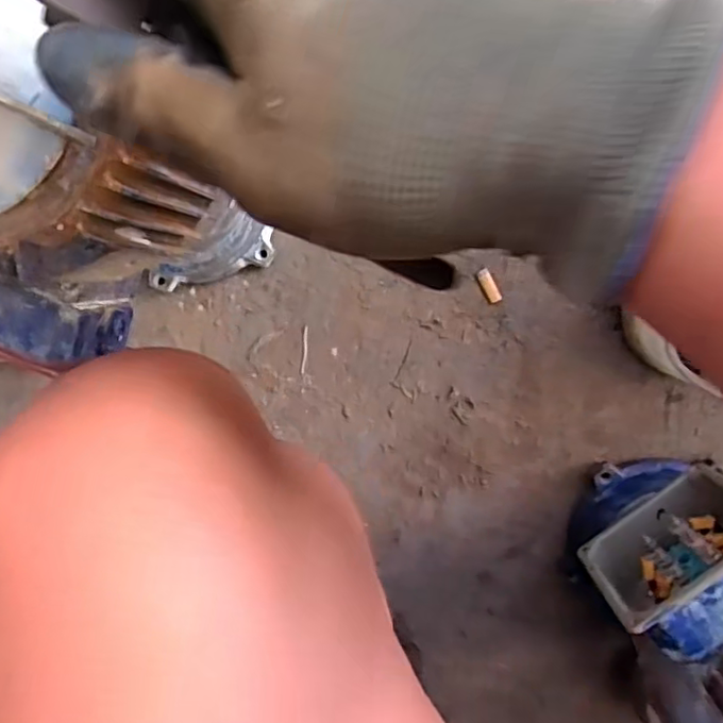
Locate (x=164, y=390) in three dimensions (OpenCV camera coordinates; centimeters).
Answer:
(-7.9, 1.2, 25.7)

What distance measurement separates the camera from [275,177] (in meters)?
0.148

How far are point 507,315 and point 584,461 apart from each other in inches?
6.19

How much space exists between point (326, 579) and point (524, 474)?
1.307 ft

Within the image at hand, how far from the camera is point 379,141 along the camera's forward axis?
140mm

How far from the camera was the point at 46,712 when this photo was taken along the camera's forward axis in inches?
8.97

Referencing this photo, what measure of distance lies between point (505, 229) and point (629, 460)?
0.543m

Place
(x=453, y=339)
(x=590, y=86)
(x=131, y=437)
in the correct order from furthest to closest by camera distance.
(x=453, y=339) → (x=131, y=437) → (x=590, y=86)

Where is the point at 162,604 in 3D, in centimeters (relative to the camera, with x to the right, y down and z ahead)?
(-7.1, 8.7, 22.9)

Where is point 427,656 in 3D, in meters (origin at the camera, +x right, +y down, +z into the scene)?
(0.069, 0.307, 0.668)

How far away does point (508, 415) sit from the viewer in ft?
2.033

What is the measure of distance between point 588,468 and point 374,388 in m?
0.218

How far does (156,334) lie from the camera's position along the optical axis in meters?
0.627

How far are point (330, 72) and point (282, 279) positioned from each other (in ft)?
1.590

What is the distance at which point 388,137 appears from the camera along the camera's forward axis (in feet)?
0.457

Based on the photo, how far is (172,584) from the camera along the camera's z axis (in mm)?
231

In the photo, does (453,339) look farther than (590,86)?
Yes

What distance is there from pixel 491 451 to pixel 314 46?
53.2cm

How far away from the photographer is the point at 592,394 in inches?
24.19

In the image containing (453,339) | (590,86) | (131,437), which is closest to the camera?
(590,86)

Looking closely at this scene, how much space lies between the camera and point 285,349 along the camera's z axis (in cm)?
61.8

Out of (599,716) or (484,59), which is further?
(599,716)

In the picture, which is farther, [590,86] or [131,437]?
[131,437]
